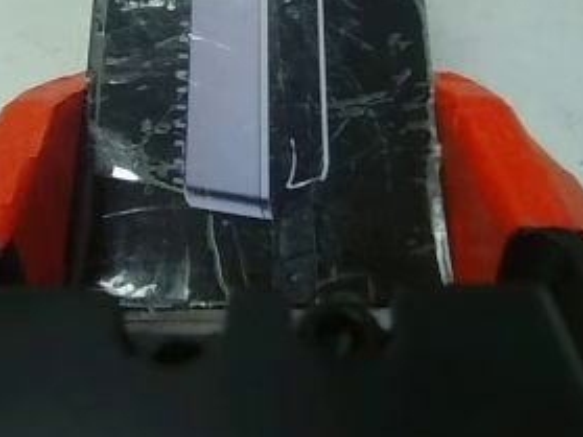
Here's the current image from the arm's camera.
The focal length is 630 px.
Prompt: the camera and the spot at 318,67 more than 20 centimetres apart?
Response: No

Prompt: Looking at this photo, what's the depth of the spot at 274,258? Roughly is fine.
Response: 10 centimetres

Prompt: Farther one, the spot at 467,180 or the spot at 575,151?
Response: The spot at 575,151

Prompt: Looking at this photo, what's the depth of the spot at 258,105? Roughly is fine.
Response: 11 centimetres

Prompt: What's the camera's distance to the spot at 57,172? Roughly is fine.
Response: 10 centimetres

Prompt: What's the depth to the spot at 226,185? Roughly is fine.
Response: 11 centimetres

